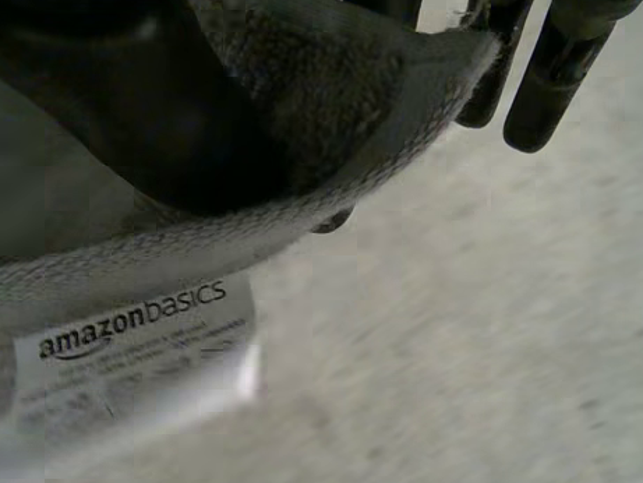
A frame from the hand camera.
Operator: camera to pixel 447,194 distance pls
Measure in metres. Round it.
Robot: roughly 0.70 m
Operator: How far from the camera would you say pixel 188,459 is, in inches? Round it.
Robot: roughly 21 in
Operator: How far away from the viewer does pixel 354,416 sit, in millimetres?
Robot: roughly 572 mm
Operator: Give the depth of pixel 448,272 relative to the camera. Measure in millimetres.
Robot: roughly 656 mm
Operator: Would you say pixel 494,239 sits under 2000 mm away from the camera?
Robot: yep
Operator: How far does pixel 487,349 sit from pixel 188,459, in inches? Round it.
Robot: roughly 14 in
